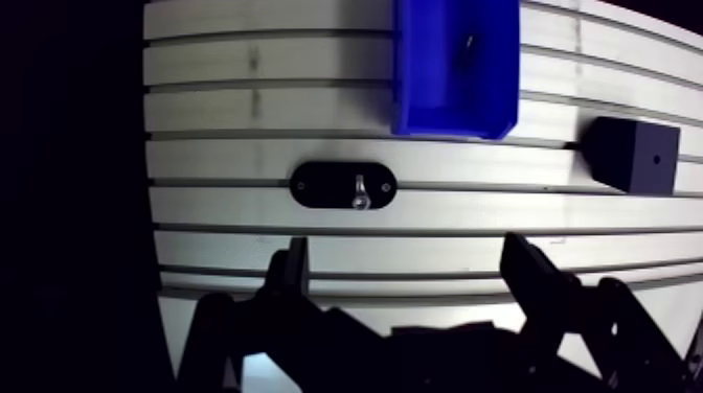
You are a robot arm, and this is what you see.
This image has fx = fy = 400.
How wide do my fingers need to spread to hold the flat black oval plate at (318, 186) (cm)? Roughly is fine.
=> ~5 centimetres
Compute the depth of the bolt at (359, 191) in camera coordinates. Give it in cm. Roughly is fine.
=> ~37 centimetres
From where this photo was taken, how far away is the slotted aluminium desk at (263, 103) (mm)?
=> ~381 millimetres
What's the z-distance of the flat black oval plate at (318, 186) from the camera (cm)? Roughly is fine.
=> ~38 centimetres
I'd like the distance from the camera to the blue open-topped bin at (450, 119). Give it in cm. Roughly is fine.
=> ~36 centimetres
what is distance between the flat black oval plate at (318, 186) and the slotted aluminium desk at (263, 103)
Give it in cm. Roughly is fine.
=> ~10 centimetres
